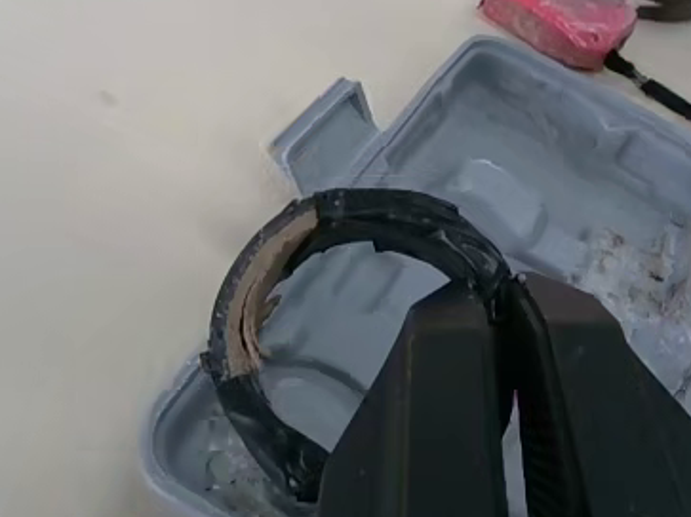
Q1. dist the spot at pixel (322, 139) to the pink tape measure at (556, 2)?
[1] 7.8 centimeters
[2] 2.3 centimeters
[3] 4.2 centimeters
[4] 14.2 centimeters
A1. 4

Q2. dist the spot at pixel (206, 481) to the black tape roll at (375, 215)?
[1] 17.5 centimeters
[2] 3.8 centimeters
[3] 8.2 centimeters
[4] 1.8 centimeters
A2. 3

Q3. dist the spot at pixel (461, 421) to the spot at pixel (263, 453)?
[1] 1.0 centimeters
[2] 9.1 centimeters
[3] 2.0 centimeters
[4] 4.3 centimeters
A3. 4

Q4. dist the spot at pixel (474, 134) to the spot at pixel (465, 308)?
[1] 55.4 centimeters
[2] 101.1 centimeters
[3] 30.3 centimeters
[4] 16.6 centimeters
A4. 4

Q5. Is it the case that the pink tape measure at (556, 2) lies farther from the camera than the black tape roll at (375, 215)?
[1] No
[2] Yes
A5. 2

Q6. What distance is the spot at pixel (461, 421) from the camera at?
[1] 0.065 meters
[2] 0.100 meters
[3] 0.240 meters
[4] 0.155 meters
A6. 1

